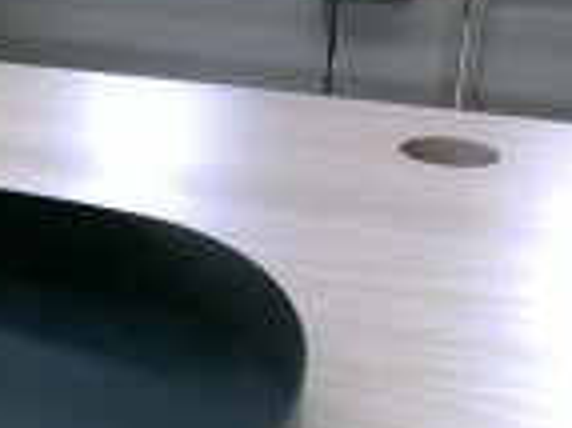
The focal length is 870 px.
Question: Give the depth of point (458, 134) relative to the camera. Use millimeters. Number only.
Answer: 481

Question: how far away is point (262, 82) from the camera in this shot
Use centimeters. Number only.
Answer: 158.8

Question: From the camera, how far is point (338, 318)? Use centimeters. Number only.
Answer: 28.4

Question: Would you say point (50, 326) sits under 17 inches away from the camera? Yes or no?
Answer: yes

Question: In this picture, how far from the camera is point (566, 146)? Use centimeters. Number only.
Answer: 46.7

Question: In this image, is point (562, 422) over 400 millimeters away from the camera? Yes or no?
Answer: no

